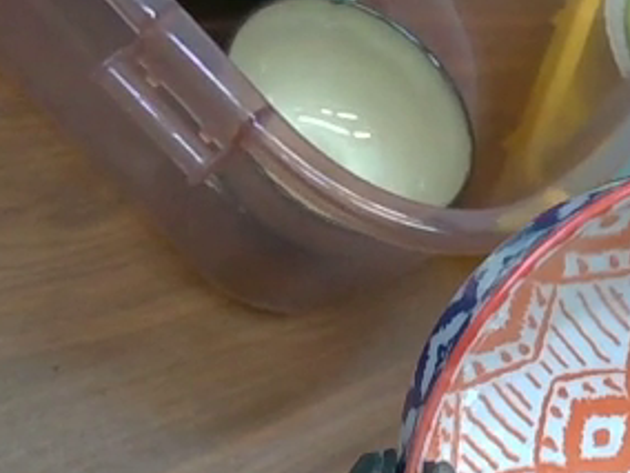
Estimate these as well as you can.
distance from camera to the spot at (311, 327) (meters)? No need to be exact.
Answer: 0.44 m
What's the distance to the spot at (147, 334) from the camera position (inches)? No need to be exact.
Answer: 16 in
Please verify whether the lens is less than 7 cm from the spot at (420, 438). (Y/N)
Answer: N
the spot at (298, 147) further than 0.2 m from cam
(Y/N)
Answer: Y
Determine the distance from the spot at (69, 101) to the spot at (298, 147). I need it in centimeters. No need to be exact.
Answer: 15 cm
